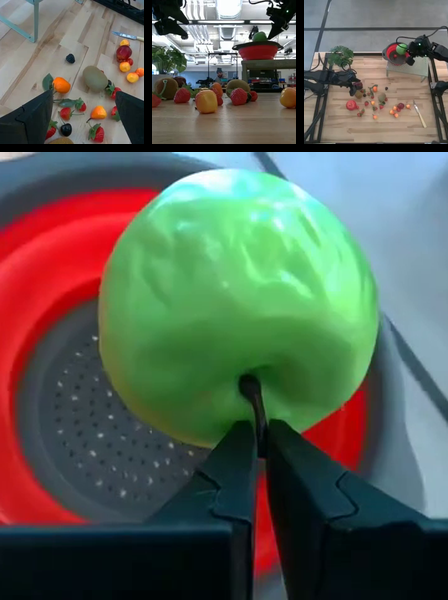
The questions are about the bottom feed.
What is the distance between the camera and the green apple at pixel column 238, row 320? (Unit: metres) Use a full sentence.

Measured from the camera, the green apple at pixel column 238, row 320 is 0.099 m away.

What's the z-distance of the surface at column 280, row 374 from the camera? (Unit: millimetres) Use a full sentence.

The surface at column 280, row 374 lies at roughly 110 mm from the camera.

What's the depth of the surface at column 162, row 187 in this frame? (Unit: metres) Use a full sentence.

The camera is separated from the surface at column 162, row 187 by 0.199 m.

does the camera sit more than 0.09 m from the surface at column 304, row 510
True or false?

false

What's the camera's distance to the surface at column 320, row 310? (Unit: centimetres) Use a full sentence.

In this image, the depth of the surface at column 320, row 310 is roughly 10.2 cm.

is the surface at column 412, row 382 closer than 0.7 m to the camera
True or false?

false

